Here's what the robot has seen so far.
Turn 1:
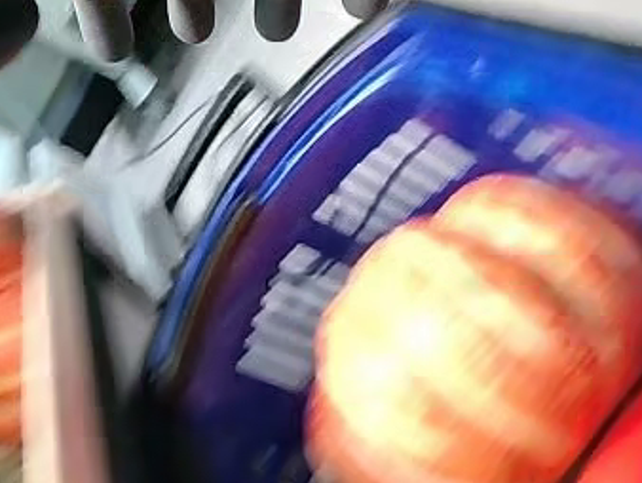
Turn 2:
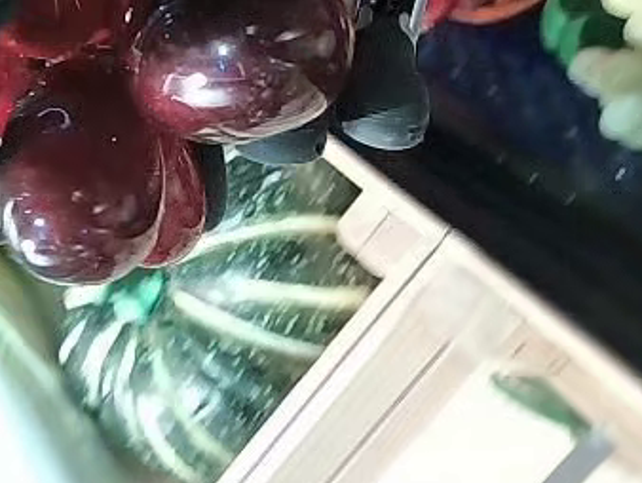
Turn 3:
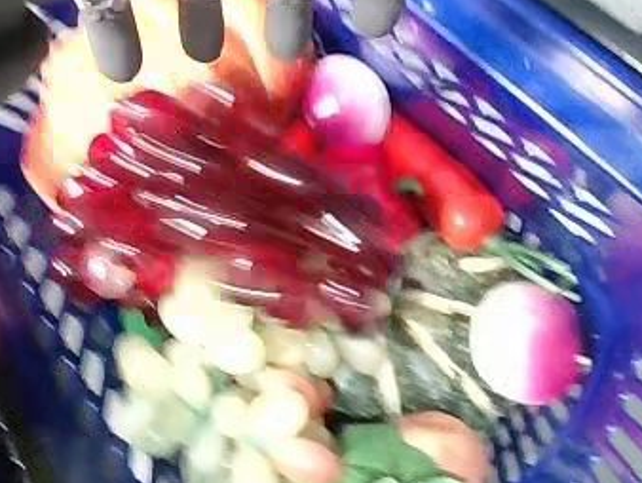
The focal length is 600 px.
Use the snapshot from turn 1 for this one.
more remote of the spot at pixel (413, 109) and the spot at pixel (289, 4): the spot at pixel (413, 109)
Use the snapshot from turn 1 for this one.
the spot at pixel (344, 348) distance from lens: 12.8 inches
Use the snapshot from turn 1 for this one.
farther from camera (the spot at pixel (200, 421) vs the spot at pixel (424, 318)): the spot at pixel (200, 421)
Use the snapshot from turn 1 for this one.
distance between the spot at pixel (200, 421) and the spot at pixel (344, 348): 4.2 inches
